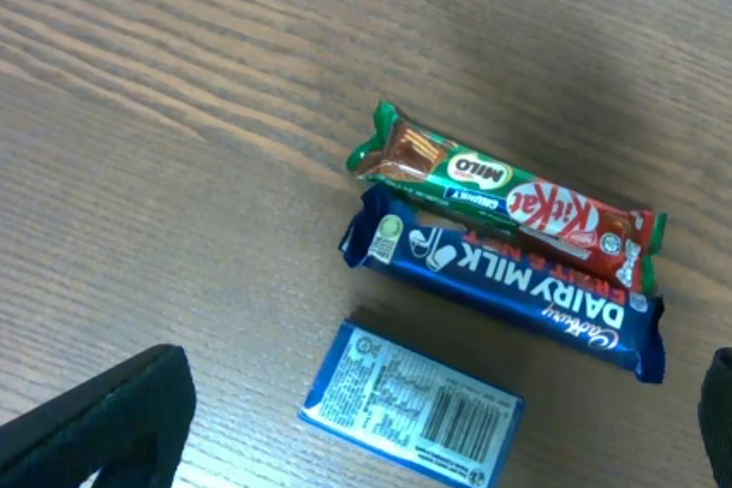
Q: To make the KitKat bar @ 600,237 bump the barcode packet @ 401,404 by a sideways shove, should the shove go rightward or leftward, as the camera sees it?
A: Leftward.
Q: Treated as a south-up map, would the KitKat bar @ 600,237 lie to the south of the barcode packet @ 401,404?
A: Yes.
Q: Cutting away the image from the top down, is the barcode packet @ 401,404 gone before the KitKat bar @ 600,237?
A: No.
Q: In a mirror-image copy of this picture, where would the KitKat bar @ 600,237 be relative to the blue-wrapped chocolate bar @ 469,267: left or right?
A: Left.
